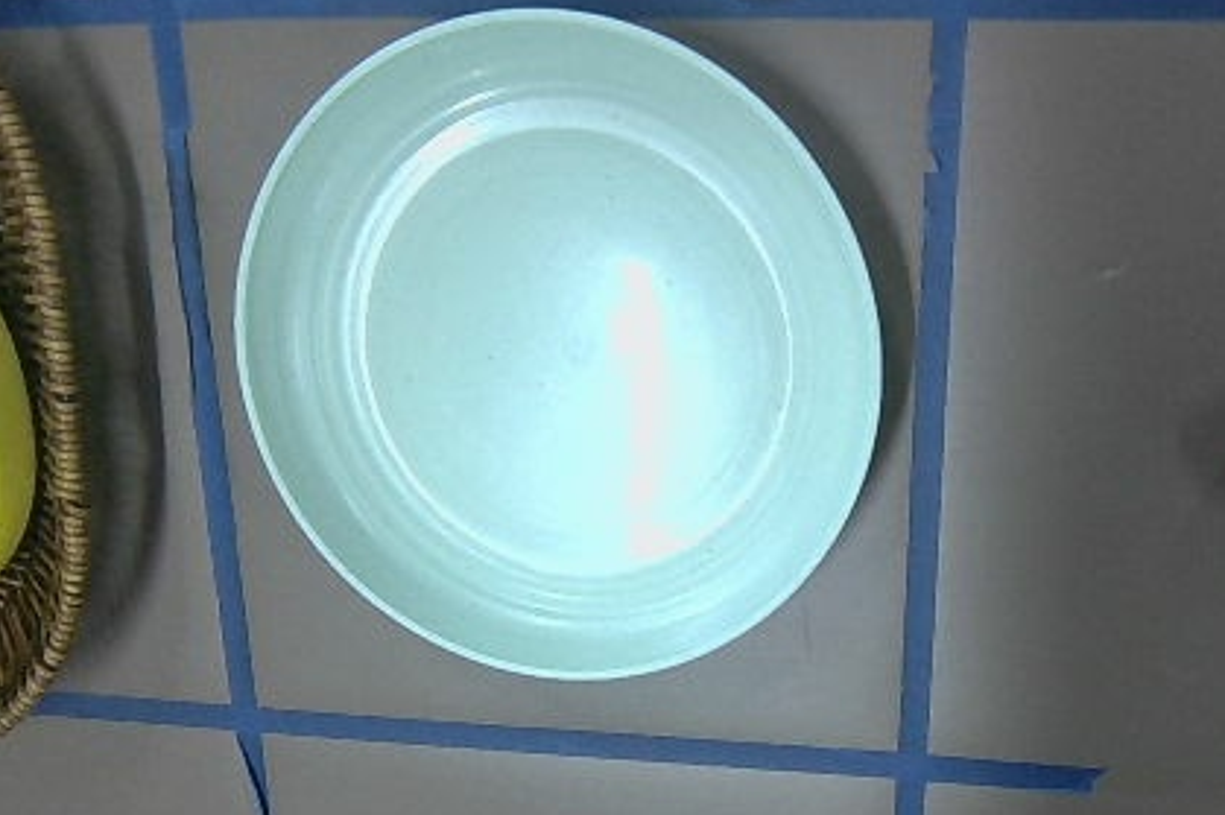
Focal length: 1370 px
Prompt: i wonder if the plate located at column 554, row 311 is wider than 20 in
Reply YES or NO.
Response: NO

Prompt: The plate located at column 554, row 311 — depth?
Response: It's roughly 41.5 cm from the lens.

